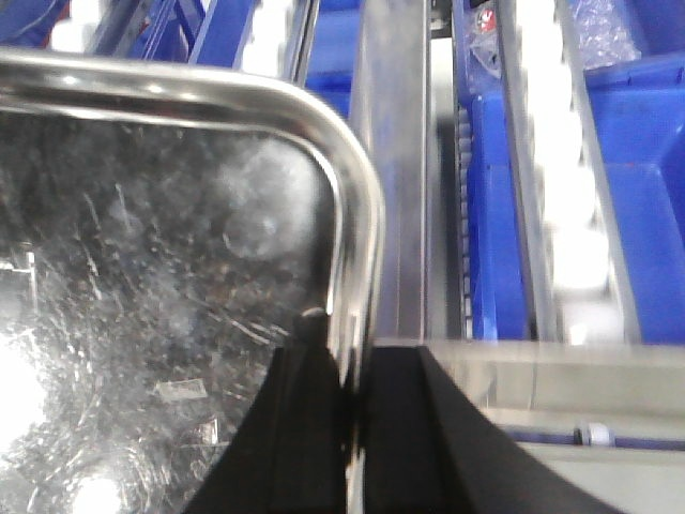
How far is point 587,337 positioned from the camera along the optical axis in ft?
0.782

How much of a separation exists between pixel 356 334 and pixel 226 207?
0.182ft

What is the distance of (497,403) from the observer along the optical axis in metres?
0.249

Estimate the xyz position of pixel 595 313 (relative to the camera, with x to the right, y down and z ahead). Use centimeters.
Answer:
(11.6, 3.4, 24.2)

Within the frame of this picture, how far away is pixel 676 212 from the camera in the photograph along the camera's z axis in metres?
0.842

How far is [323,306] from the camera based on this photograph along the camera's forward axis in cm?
14.4

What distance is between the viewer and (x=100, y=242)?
6.06 inches

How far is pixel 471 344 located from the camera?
0.238m

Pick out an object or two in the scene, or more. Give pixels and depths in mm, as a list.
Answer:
- silver tray [162, 288]: 152 mm

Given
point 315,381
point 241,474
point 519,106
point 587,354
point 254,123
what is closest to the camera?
point 241,474

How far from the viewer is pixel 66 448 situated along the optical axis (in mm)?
155

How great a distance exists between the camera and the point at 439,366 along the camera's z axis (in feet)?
0.343

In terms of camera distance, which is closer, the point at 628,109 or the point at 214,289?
the point at 214,289

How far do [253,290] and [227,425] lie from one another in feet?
0.130

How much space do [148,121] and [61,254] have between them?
0.047 metres

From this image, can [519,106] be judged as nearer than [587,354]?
No

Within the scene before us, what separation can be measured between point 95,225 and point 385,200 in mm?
136

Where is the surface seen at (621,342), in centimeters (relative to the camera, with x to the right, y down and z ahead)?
(12.4, 4.6, 23.5)
